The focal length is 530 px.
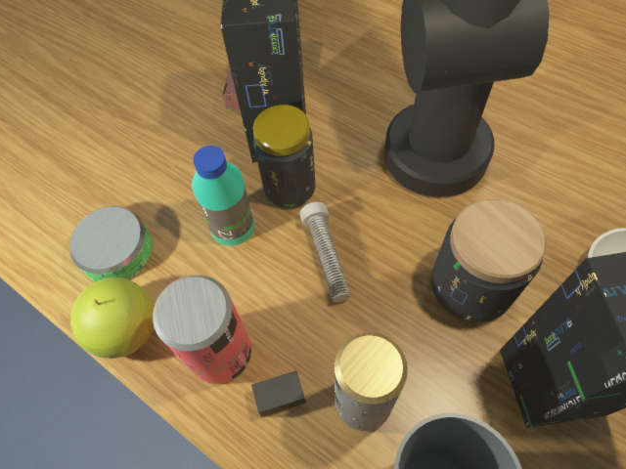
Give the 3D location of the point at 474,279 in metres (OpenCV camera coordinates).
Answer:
(0.139, 0.039, 0.464)

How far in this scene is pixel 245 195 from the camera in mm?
544

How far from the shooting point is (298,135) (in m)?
0.518

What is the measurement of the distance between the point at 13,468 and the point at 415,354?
1.029 m

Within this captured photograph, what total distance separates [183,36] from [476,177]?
1.513ft

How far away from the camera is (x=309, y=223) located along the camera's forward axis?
1.905 feet

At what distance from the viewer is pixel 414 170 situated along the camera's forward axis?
58.8cm

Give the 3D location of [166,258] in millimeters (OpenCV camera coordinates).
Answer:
(-164, 27, 587)

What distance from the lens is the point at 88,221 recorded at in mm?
573

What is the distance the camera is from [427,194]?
23.84 inches

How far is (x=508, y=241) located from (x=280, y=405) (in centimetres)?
24.7

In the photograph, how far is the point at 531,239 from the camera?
18.14 inches

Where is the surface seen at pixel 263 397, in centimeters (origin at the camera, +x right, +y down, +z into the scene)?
(-4.6, 15.1, 48.8)

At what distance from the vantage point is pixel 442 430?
0.416 m

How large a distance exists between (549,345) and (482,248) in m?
0.092

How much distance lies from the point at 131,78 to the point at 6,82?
0.609 feet

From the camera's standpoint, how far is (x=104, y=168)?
651 mm
